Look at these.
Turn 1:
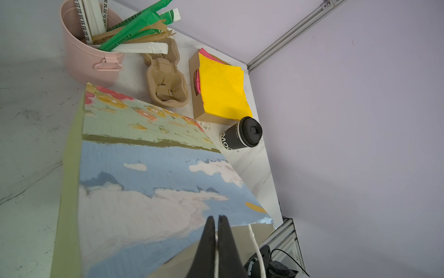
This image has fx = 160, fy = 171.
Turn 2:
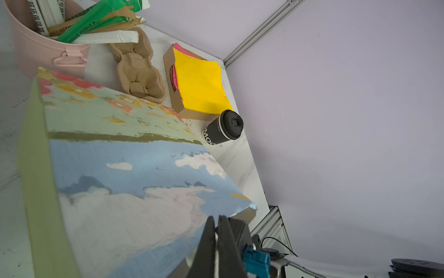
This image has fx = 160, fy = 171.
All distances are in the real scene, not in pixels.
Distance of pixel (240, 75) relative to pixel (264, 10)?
~0.264 m
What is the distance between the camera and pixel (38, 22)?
~0.237 m
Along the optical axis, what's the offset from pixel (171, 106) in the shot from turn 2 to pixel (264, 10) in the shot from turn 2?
~0.156 m
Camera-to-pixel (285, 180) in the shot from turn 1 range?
~0.720 m
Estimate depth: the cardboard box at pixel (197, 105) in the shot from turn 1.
~0.473 m
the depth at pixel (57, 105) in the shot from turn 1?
~0.288 m
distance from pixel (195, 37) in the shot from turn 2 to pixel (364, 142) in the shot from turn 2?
~0.720 m
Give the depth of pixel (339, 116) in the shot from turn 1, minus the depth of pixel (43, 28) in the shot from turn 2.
0.327 m
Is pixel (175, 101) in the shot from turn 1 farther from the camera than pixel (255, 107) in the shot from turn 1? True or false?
False
